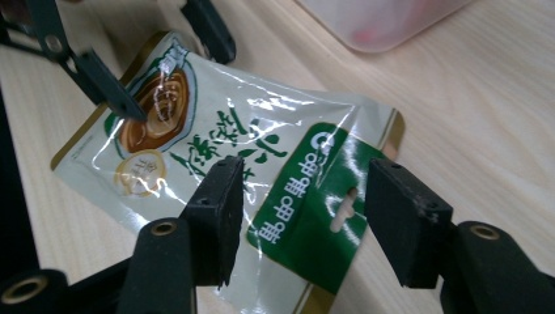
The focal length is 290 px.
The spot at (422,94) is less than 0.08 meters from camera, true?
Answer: nope
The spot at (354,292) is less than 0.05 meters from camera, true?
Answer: nope
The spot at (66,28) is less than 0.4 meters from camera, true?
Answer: yep
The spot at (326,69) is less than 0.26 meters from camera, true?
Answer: yep
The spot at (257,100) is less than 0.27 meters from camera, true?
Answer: yep
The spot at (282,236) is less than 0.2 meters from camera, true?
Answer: yep
